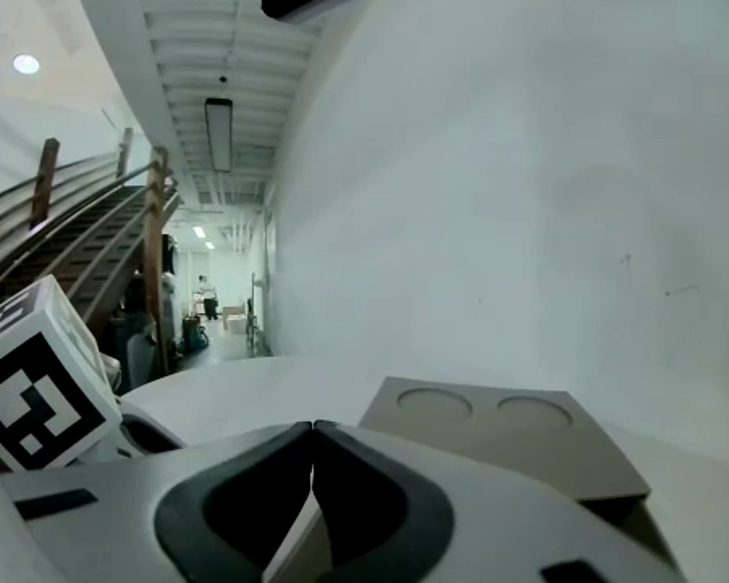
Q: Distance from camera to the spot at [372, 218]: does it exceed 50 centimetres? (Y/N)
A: Y.
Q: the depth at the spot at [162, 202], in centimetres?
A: 181.1
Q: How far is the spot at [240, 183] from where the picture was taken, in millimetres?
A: 2657
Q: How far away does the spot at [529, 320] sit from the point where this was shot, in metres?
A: 0.363
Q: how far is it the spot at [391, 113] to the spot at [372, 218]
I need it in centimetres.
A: 33.5
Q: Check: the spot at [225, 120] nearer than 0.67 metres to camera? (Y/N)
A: N.
